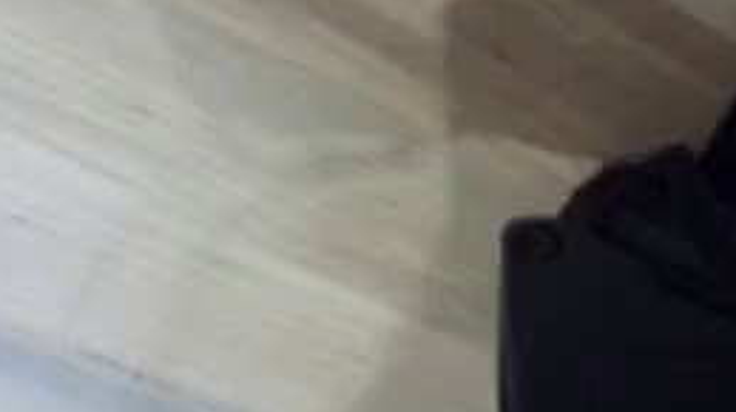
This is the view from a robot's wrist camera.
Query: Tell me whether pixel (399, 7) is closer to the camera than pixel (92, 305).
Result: yes
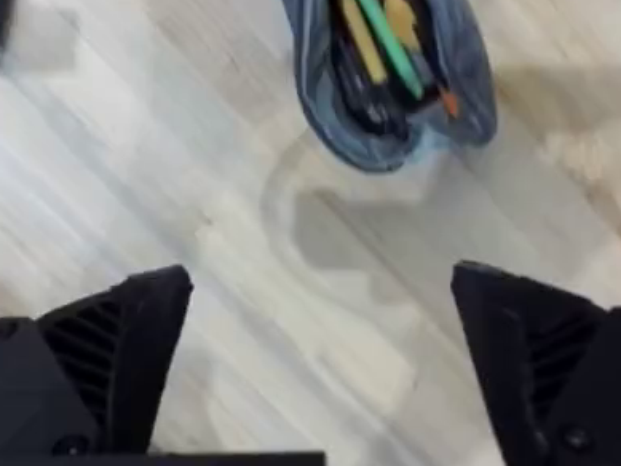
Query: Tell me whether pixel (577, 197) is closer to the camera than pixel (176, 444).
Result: yes
